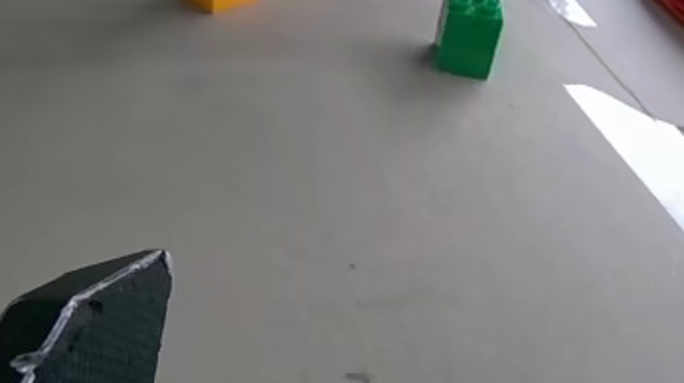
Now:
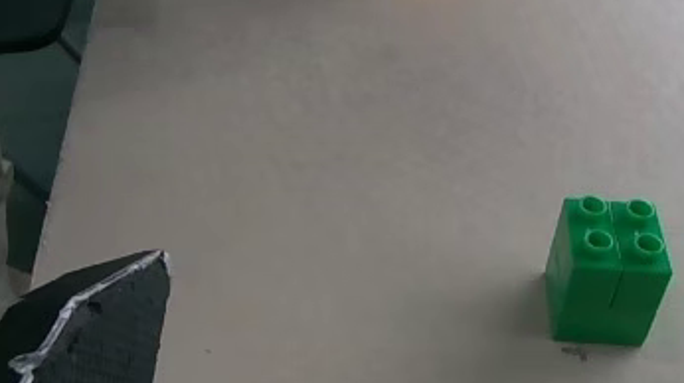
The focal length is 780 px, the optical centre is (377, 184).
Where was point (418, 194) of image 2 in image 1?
[224, 227]
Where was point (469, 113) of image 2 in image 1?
[279, 146]
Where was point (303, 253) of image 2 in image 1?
hidden
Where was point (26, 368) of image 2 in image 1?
on the gripper
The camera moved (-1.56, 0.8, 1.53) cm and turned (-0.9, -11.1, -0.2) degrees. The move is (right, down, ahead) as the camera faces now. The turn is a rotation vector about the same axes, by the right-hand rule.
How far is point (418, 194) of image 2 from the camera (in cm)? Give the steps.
Same point in image 1: (224, 227)
Lens distortion: small
With the camera's turn undone = (224, 227) rotated by (0.9, 11.1, 0.2) degrees = (377, 214)
Shift in x = 377 - 418 = -41 px
Pixels from centre = 377 - 377 = 0 px
Depth = (focal length * move right - pixels from centre * move ahead) / shift = (780 * (-1.56) - 0 * 1.53) / (-41) = (-1216.8 - 0) / (-41) = -1216.8 / (-41) = 29.7 cm
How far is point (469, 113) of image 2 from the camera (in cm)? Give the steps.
Same point in image 1: (279, 146)
Lens distortion: small
With the camera's turn undone = (279, 146) rotated by (0.9, 11.1, 0.2) degrees = (431, 134)
Shift in x = 431 - 469 = -38 px
Pixels from centre = 431 - 377 = 54 px
Depth = (focal length * move right - pixels from centre * move ahead) / shift = (780 * (-1.56) - 54 * 1.53) / (-38) = (-1216.8 - 82.62) / (-38) = -1299.42 / (-38) = 34.2 cm
